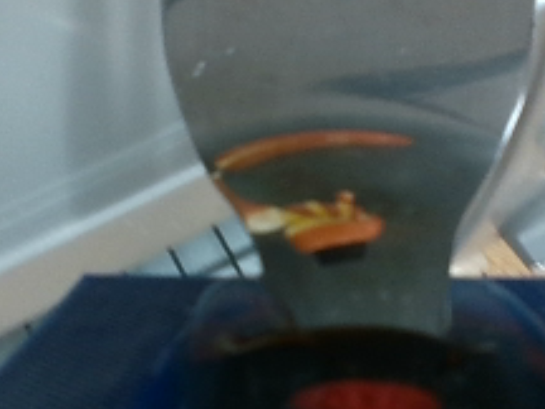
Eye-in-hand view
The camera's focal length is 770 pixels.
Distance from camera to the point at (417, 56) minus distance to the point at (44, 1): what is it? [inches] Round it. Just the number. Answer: -3
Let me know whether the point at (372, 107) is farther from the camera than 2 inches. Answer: yes
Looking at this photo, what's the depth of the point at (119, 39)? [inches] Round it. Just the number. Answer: 7
